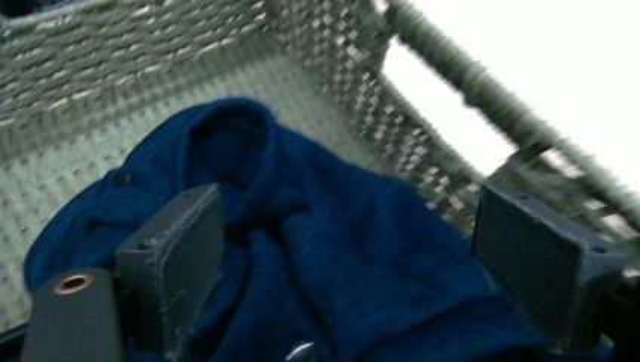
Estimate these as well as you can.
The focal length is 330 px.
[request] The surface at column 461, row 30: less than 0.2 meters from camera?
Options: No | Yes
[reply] No
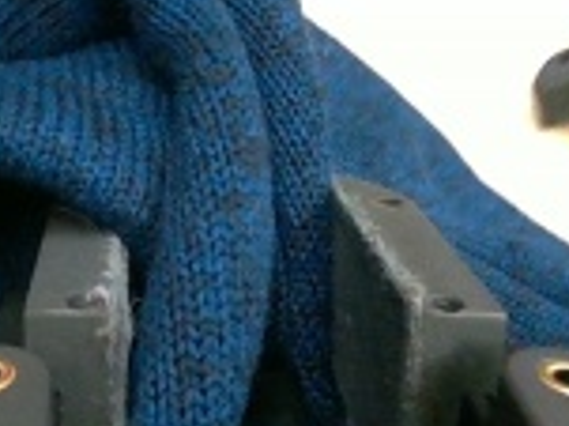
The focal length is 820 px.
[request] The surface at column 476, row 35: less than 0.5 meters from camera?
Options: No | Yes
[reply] Yes
